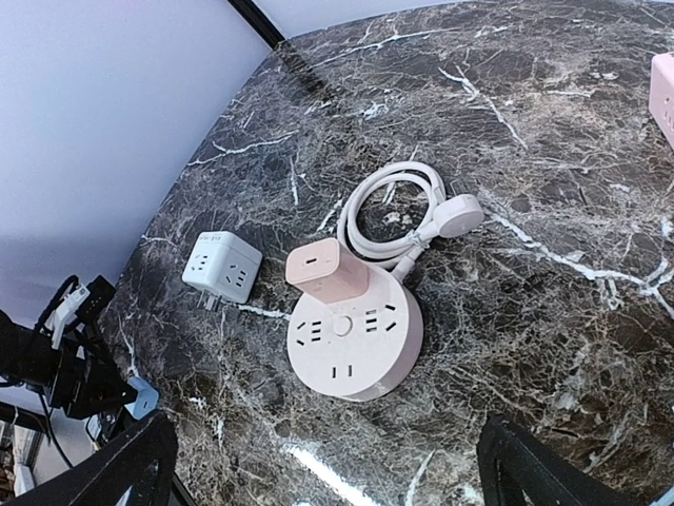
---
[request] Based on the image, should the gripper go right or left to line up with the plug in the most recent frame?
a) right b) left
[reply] b) left
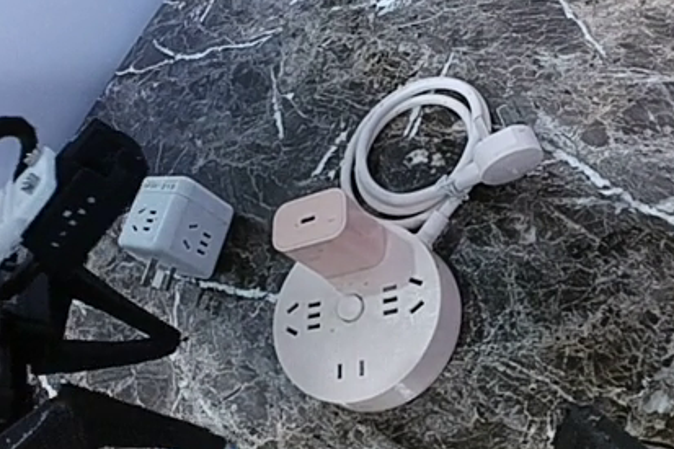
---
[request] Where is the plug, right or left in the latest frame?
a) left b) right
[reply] a) left
